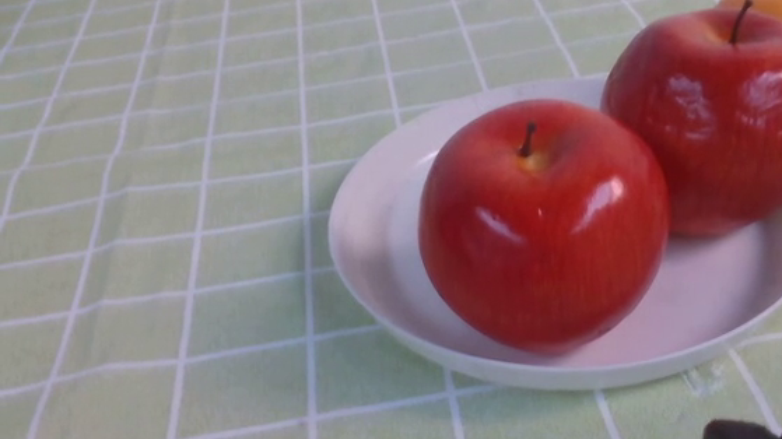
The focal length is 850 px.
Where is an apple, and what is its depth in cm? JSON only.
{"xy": [542, 236], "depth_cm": 24.3}
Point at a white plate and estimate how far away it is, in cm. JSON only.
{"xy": [716, 287], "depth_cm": 30.9}
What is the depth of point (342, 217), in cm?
34.4
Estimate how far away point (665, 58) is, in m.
0.291
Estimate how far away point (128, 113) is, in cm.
46.6
